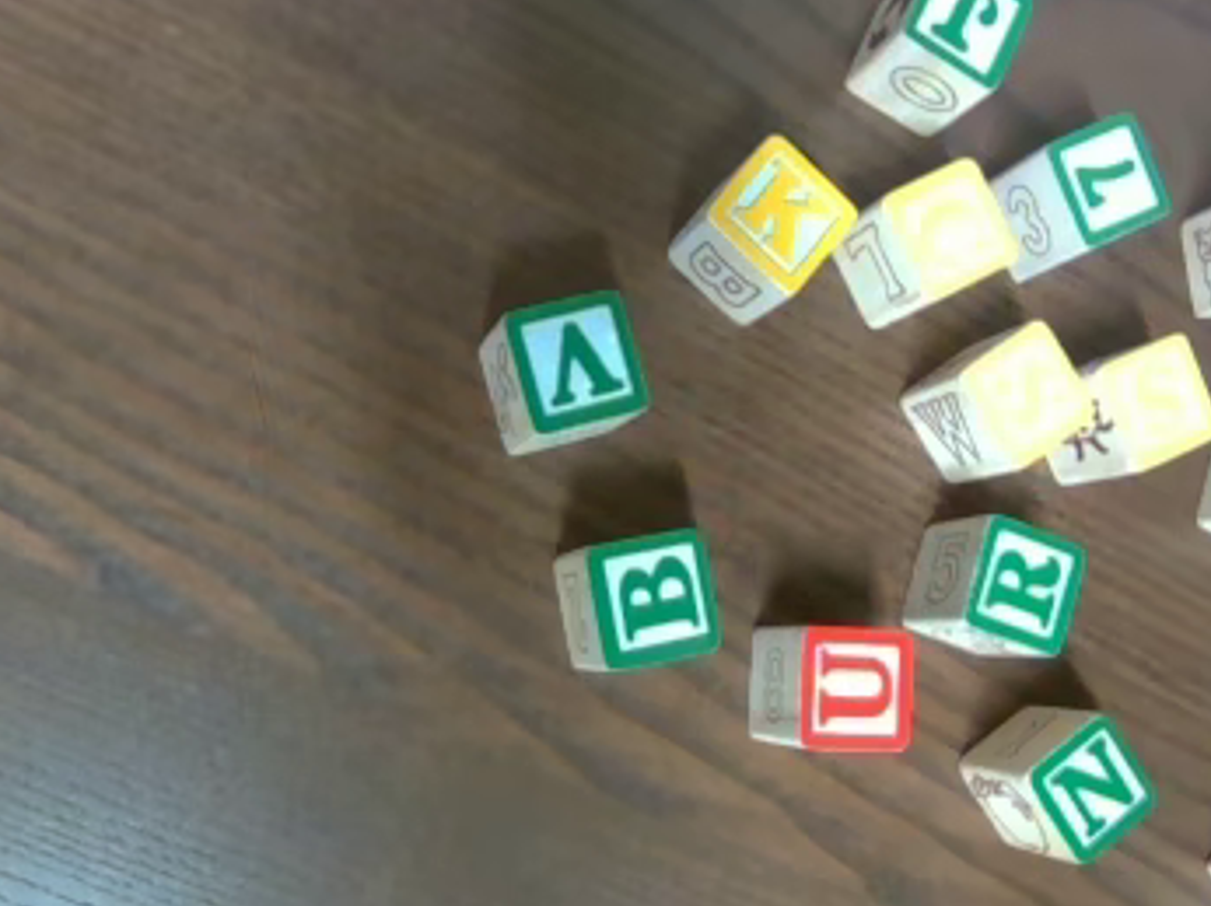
- 3D dist the block located at (764, 232) to the wooden cube located at (638, 599) (inches): 3.8
- the block located at (764, 232)_width (inches): 1.6
- the wooden cube located at (638, 599) span across (inches): 1.4
- the wooden cube located at (638, 599) z distance from camera (inches): 10.7
